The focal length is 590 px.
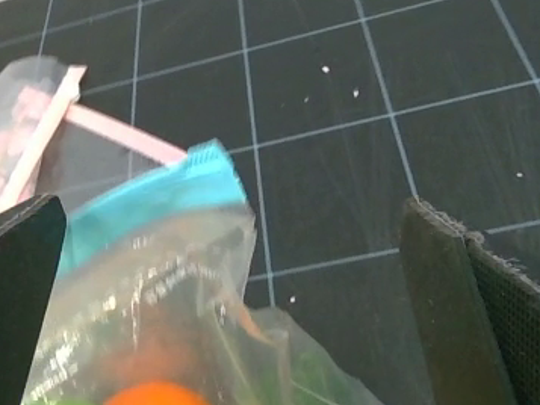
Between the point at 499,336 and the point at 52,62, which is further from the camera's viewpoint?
the point at 52,62

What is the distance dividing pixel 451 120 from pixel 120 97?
28.1cm

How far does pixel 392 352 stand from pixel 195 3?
376 mm

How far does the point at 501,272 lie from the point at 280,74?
1.320ft

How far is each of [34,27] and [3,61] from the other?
5.0cm

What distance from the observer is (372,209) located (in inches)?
15.88

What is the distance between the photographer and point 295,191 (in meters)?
0.425

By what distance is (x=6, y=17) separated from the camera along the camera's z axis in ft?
2.063

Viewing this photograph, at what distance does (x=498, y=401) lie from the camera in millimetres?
97

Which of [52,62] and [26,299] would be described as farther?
[52,62]

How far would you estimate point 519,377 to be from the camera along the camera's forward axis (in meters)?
0.090

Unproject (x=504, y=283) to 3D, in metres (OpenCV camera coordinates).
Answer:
(0.037, 0.013, 0.098)

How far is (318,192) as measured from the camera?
1.379 feet

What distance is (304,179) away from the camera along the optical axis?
42.9cm

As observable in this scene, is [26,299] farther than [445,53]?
No

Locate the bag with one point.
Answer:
(207, 390)

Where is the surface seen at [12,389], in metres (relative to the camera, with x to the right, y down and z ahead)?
(-0.052, 0.037, 0.120)

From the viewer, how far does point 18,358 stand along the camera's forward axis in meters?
0.122
